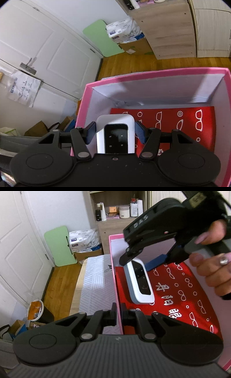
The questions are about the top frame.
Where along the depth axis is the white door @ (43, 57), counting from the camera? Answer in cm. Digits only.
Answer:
90.4
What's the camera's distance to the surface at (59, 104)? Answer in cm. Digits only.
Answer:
108.7
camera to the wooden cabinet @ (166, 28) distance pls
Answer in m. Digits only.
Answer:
0.659
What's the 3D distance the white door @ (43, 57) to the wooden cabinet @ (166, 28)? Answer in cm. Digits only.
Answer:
122.3
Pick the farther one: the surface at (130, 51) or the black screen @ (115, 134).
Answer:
surface at (130, 51)
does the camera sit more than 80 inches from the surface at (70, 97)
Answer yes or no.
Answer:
No.
